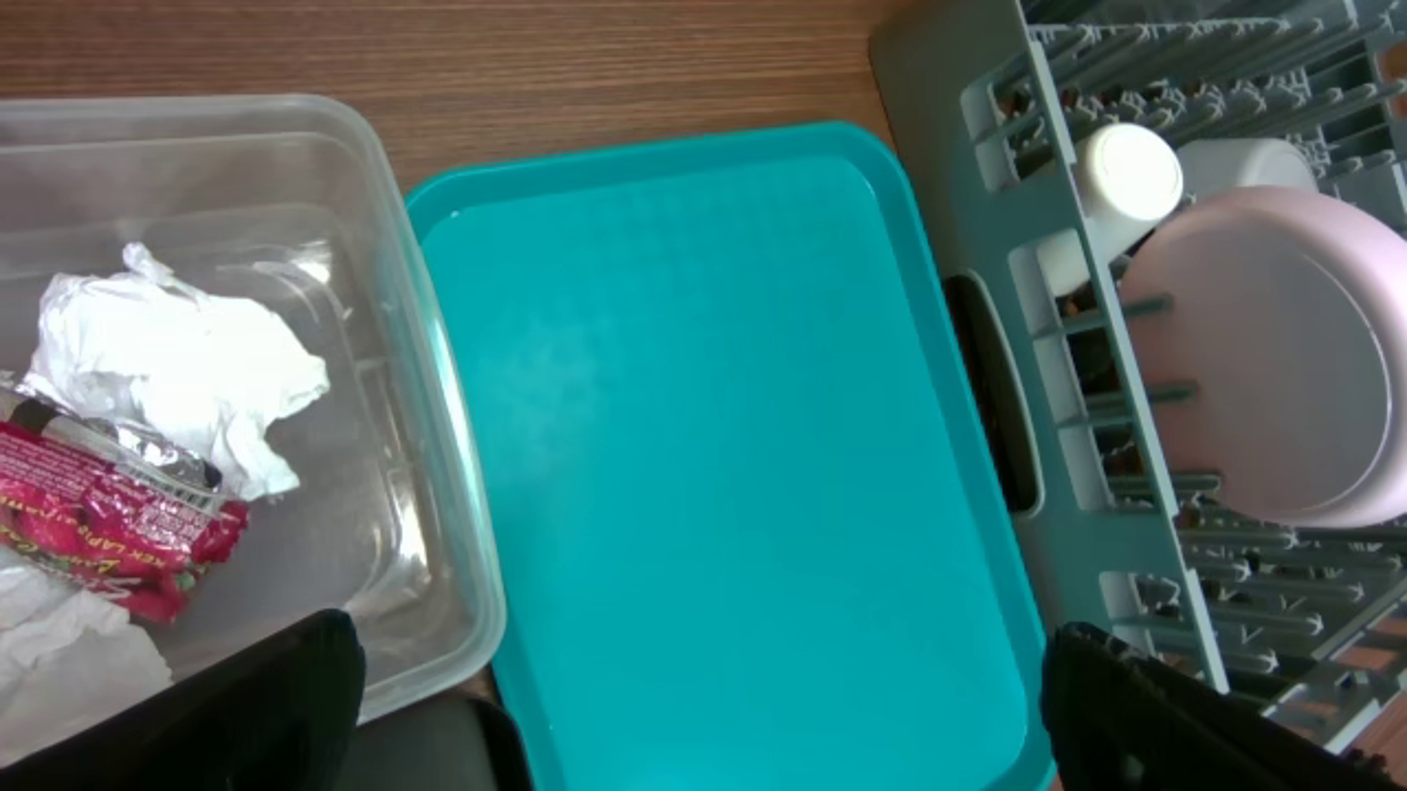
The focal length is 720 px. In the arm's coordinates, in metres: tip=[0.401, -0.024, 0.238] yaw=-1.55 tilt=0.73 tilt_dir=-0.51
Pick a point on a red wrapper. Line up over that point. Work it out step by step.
Red wrapper: at (124, 530)
Spot straight below the gripper: (513, 569)
Gap right in the picture ≈ -0.116 m
Gap up in the picture ≈ 0.010 m
Picture right, in the arm's axes = (cos(yaw), sin(yaw)) = (cos(-1.55), sin(-1.55)) = (0.021, -1.000)
Picture up, in the arm's axes = (-sin(yaw), cos(yaw)) = (1.000, 0.021)
Move = gap right * picture right + gap up * picture up = -0.116 * (0.021, -1.000) + 0.010 * (1.000, 0.021) = (0.008, 0.116) m
New position = tip + move = (0.401, -0.024) + (0.008, 0.116) = (0.409, 0.092) m
Distance to move = sqrt(0.008^2 + 0.116^2) = 0.116 m
Lined up to begin with (within 0.02 m)? 0.116 >= 0.02, so no
